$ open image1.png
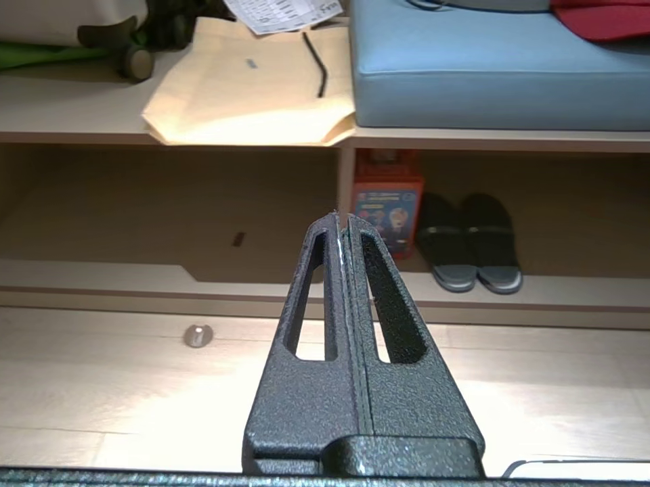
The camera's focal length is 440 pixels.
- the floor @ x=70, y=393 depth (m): 0.768
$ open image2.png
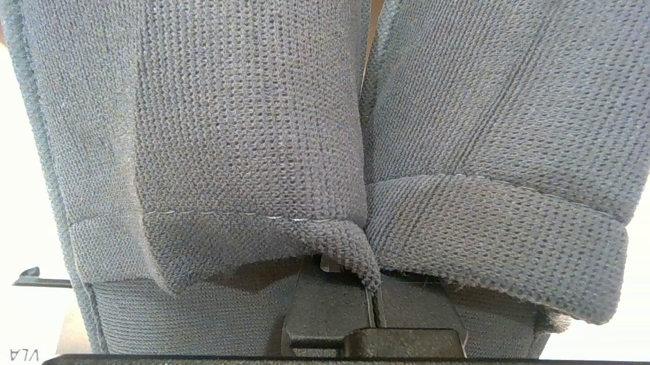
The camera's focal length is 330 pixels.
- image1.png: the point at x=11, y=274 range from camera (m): 0.872
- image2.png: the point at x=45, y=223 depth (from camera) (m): 0.607
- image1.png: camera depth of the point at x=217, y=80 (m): 0.708
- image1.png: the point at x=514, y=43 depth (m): 0.600
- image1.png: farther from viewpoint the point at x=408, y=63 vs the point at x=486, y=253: point at x=486, y=253
